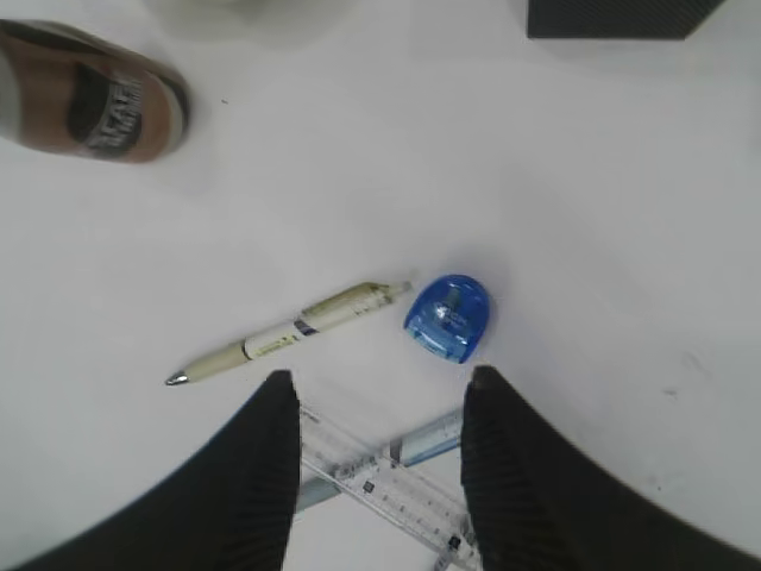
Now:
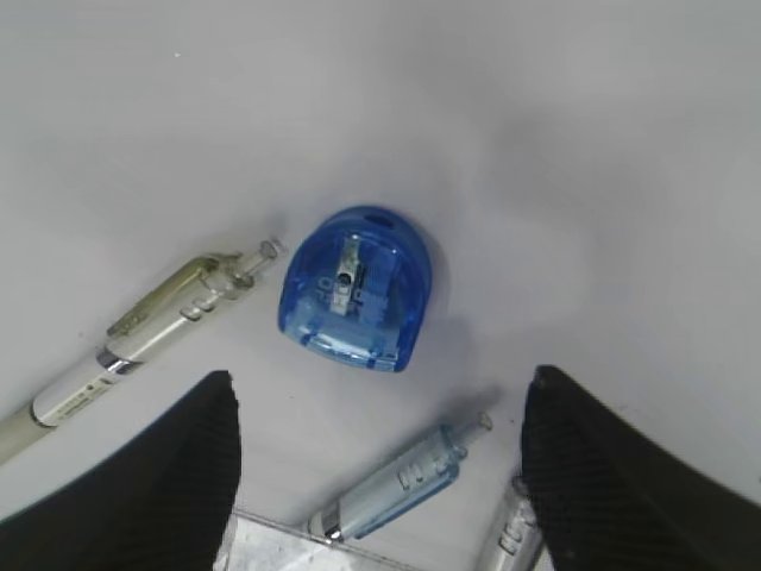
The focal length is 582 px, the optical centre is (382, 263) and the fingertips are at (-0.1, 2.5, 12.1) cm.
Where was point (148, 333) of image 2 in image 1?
[328, 316]
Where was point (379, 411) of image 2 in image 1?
[441, 390]
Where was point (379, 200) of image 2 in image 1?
[470, 274]
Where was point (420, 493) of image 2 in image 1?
[452, 441]
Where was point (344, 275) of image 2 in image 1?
[445, 305]
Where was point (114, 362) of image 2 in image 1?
[303, 327]
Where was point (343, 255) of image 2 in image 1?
[449, 293]
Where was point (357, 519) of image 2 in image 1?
[411, 452]
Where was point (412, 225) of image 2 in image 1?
[484, 289]
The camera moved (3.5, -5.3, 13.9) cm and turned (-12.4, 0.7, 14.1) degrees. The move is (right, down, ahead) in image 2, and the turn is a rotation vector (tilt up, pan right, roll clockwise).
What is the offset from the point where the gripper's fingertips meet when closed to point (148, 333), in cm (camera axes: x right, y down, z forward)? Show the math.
Same point in image 1: (328, 316)
Lens distortion: small
Without the rotation = (328, 316) rotated by (12.4, -0.7, -14.1) degrees = (320, 203)
Shift in x = 320 - 148 = 172 px
Pixels from centre = 320 - 382 = -62 px
Depth = (focal length * move right - pixels from centre * move ahead) / shift = (582 * 3.5 - (-62) * 13.9) / 172 = (2037 - (-861.8)) / 172 = 2898.8 / 172 = 16.9 cm
Right of the camera = (x - centre x) * depth / focal length = (148 - 382) * 16.9 / 582 = -6.8 cm
Down from the camera = (y - centre y) * depth / focal length = (333 - 263) * 16.9 / 582 = 2.0 cm
Offset = (right, down, depth) - fingertips = (-6.8, 2.0, 16.9) - (-0.1, 2.5, 12.1) = (-6.7, -0.5, 4.8) cm
Would closing now pinch that exact spot? no
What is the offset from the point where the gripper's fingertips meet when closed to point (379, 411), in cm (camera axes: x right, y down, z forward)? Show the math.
Same point in image 1: (441, 390)
Lens distortion: small
Without the rotation = (441, 390) rotated by (12.4, -0.7, -14.1) degrees = (446, 246)
Shift in y = 246 - 411 = -165 px
Pixels from centre = 246 - 263 = -17 px
Depth = (focal length * move down - pixels from centre * move ahead) / shift = (582 * (-5.3) - (-17) * 13.9) / (-165) = (-3084.6 - (-236.3)) / (-165) = -2848.3 / (-165) = 17.3 cm
Right of the camera = (x - centre x) * depth / focal length = (379 - 382) * 17.3 / 582 = -0.1 cm
Down from the camera = (y - centre y) * depth / focal length = (411 - 263) * 17.3 / 582 = 4.4 cm
Offset = (right, down, depth) - fingertips = (-0.1, 4.4, 17.3) - (-0.1, 2.5, 12.1) = (0.0, 1.9, 5.2) cm
Would closing now pinch that exact spot? no
